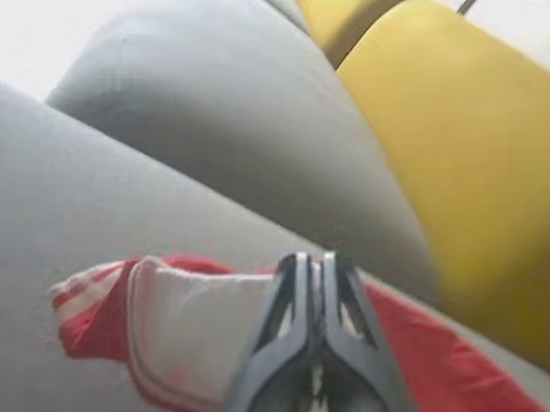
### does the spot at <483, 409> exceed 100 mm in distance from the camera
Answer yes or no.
yes

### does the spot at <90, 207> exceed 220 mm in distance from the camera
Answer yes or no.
yes

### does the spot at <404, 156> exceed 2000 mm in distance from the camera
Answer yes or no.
no

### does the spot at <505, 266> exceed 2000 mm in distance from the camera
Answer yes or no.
no

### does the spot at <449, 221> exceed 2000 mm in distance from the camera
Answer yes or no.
no

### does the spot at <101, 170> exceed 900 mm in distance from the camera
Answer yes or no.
no

